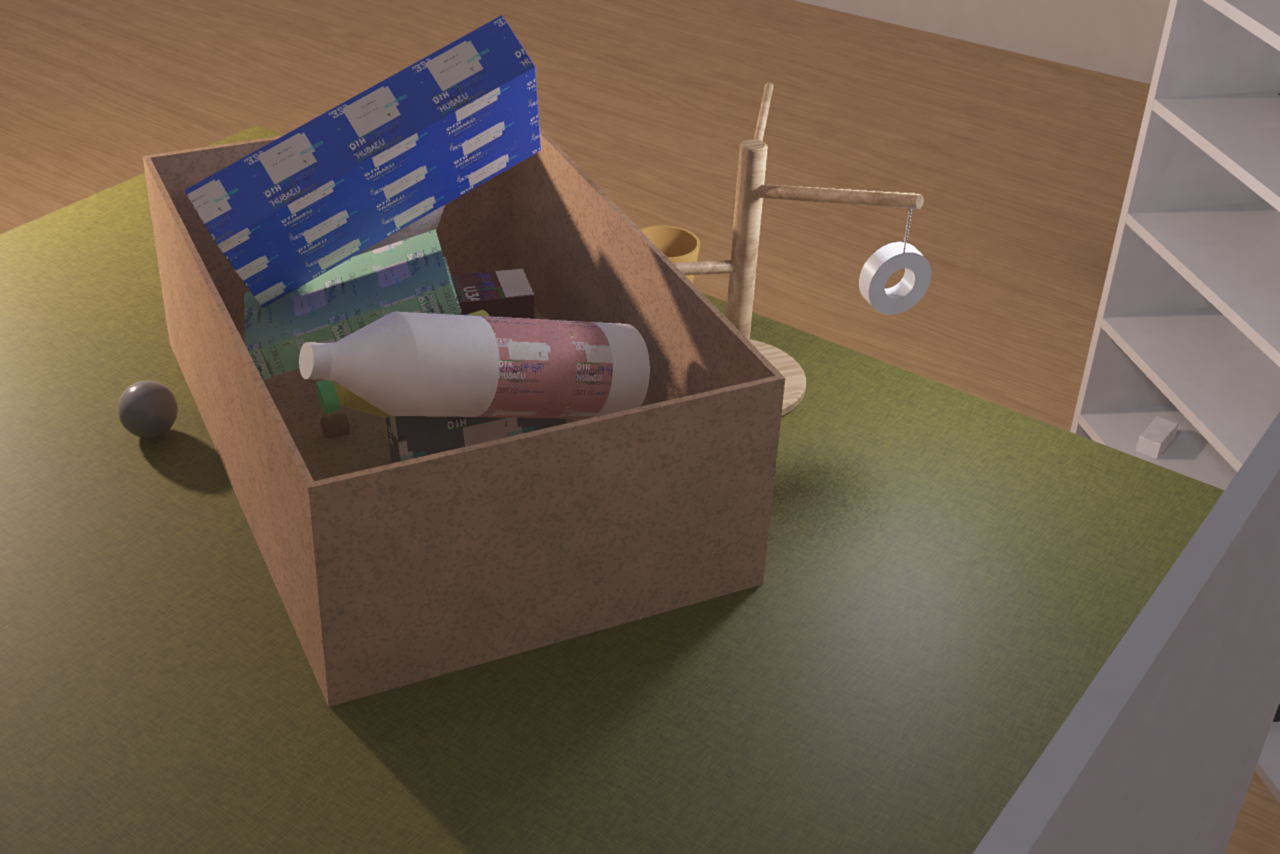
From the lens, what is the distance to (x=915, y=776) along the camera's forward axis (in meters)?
1.270

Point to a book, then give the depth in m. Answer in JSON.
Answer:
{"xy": [349, 301], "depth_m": 1.485}

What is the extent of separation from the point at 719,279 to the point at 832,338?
29.8 centimetres

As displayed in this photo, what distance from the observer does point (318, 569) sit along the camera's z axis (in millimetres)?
1227

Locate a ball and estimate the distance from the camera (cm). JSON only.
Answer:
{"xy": [147, 409], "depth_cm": 156.6}

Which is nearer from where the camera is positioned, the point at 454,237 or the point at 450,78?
the point at 450,78

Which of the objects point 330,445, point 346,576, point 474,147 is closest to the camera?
point 346,576

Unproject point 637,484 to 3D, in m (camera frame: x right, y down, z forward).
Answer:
(-0.002, 0.047, 1.323)

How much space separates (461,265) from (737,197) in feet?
1.294

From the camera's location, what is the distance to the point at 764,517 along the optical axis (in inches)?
55.50

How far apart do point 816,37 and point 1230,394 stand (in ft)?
7.716

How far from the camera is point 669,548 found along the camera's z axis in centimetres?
137.9

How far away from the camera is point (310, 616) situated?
1293 millimetres

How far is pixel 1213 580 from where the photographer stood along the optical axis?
3.048ft

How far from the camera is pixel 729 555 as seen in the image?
1416 mm

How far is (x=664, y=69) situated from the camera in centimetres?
415.4

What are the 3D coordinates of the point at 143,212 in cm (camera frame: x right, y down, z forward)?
(-61.0, -26.4, 199.3)

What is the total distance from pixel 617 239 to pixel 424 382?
0.319 m
